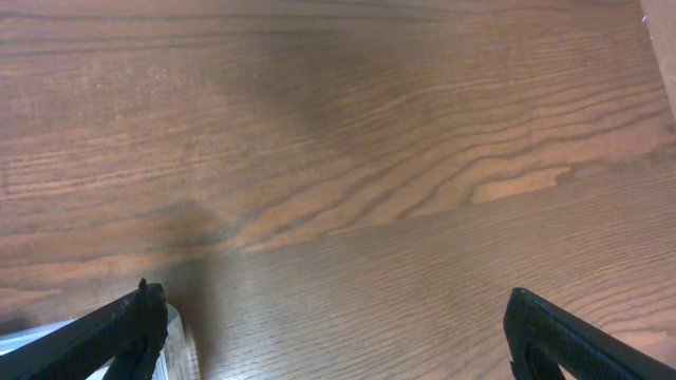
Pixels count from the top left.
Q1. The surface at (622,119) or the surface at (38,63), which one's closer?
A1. The closer one is the surface at (38,63).

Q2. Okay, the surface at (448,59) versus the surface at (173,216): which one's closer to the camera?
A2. The surface at (173,216) is the nearer one.

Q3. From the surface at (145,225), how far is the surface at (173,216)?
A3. I get 2.3 centimeters.

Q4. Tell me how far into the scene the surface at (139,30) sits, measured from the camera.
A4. It's about 30.0 centimeters away.

